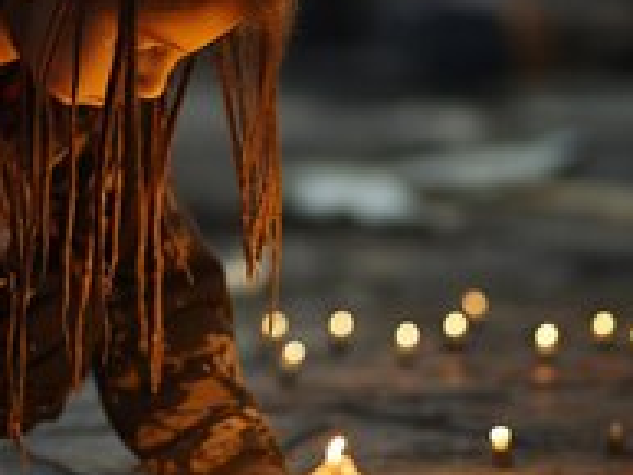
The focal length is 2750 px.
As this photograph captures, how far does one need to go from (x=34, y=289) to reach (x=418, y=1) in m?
12.2

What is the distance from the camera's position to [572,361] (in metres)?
5.50

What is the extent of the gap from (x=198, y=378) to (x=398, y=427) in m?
0.97

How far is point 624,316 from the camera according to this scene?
6.16 metres

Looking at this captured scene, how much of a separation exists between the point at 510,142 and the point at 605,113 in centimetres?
176

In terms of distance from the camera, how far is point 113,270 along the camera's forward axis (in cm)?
370

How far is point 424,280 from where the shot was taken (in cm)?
683

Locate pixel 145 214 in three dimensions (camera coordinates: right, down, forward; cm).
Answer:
(-22, -3, 357)

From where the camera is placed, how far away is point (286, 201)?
8.35 metres

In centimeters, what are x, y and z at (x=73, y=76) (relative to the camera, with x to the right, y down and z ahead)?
(-30, -20, 335)

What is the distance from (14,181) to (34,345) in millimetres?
351

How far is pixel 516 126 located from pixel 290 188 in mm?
3253

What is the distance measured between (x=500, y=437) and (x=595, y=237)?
11.7 feet

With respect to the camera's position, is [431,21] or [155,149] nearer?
[155,149]

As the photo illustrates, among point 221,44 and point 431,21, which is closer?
point 221,44

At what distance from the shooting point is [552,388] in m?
5.17

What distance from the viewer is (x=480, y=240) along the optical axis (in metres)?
7.73

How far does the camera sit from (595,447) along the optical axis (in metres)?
4.54

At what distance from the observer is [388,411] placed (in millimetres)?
4909

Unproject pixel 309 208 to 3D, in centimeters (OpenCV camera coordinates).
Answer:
(-2, -9, 825)
